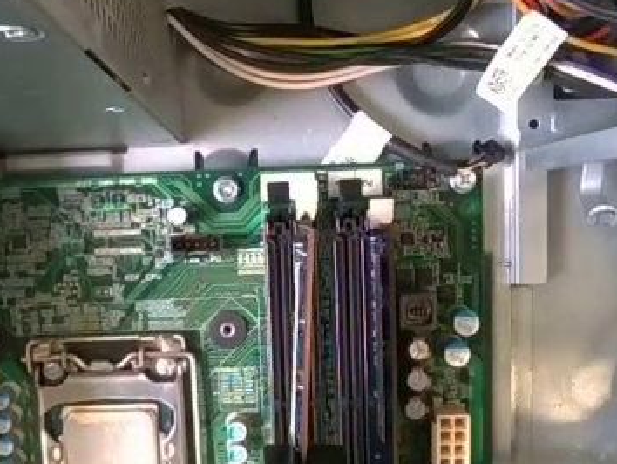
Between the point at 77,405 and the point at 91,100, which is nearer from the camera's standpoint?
the point at 91,100

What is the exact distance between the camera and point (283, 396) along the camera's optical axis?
0.684 feet

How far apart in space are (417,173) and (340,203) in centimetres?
3.0

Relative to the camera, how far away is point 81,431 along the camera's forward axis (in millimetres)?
206

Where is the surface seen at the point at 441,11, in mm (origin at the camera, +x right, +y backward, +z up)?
(41, -225, 68)

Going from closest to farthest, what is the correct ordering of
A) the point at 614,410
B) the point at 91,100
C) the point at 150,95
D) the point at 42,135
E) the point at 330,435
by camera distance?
1. the point at 91,100
2. the point at 150,95
3. the point at 42,135
4. the point at 330,435
5. the point at 614,410

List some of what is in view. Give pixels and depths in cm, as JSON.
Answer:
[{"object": "processor socket", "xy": [108, 447], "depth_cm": 20.7}, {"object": "green motherboard", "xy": [122, 248], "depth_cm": 21.0}]

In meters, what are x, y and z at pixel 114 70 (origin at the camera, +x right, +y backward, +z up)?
(-0.032, -0.114, 0.027)

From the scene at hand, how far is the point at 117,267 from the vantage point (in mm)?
210

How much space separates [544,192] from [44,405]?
0.560 feet

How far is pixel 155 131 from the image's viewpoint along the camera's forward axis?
18.4 centimetres

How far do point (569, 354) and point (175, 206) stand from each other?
5.57 inches

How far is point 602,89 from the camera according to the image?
209mm

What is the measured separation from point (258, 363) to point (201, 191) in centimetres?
5.7

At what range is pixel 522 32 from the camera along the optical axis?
7.45 inches

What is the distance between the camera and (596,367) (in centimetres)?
24.0

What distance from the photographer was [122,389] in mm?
208

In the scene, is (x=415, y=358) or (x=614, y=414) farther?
(x=614, y=414)
